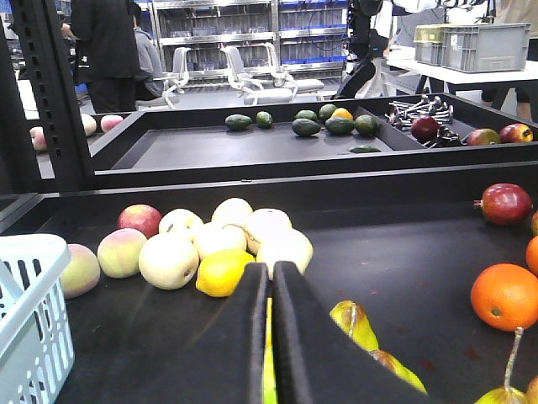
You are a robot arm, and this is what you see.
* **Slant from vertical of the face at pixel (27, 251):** 14°
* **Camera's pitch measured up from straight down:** 66°
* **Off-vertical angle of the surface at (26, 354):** 7°
